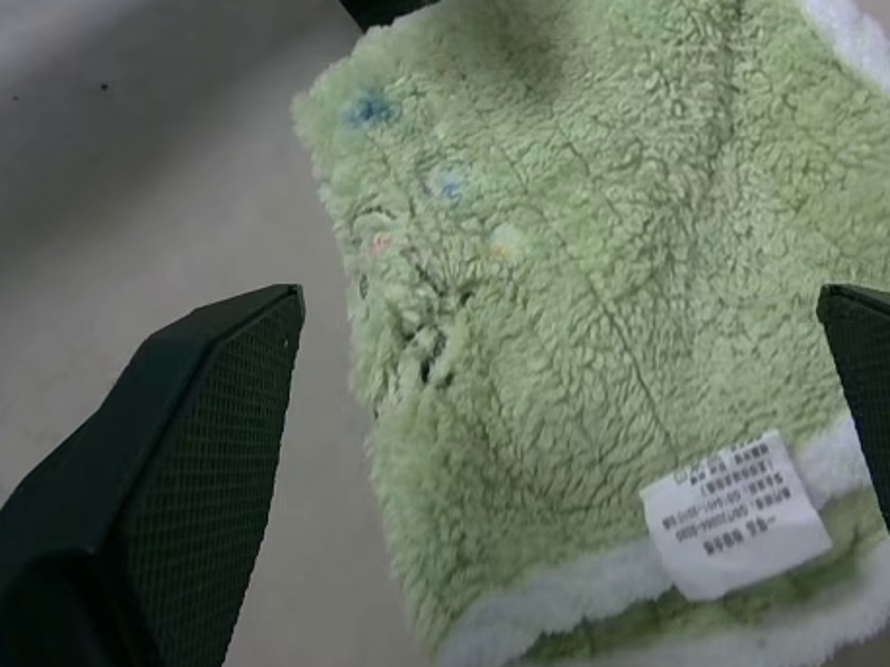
The span of the white label at <733, 510> from edge to edge is 23 millimeters.
From the lens, the white label at <733, 510> is about 113 millimeters away.
